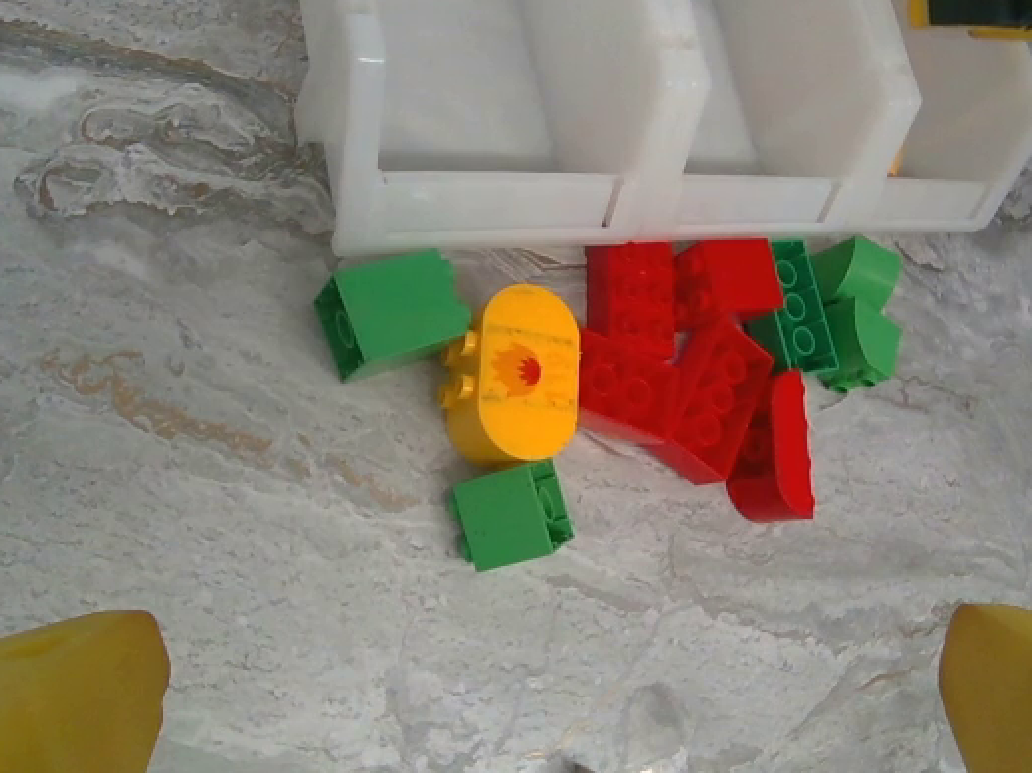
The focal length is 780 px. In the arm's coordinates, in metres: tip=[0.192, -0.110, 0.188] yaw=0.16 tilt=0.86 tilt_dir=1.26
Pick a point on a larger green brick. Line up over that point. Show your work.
Larger green brick: pixel (792, 334)
Where the gripper would land: (288, 617)
Offset right in the image ~ 0.199 m
Offset up in the image ~ 0.117 m
Image right, in the arm's axes = (cos(yaw), sin(yaw)) = (cos(0.16), sin(0.16)) = (0.987, 0.159)
Image up, in the arm's axes = (-sin(yaw), cos(yaw)) = (-0.159, 0.987)
Move = offset right * image right + offset up * image up = 0.199 * (0.987, 0.159) + 0.117 * (-0.159, 0.987) = (0.178, 0.147) m
New position = tip + move = (0.192, -0.110) + (0.178, 0.147) = (0.370, 0.037) m
Distance to move = sqrt(0.178**2 + 0.147**2) = 0.231 m
Lined up before moving (within 0.02 m)? 0.231 >= 0.02, so no
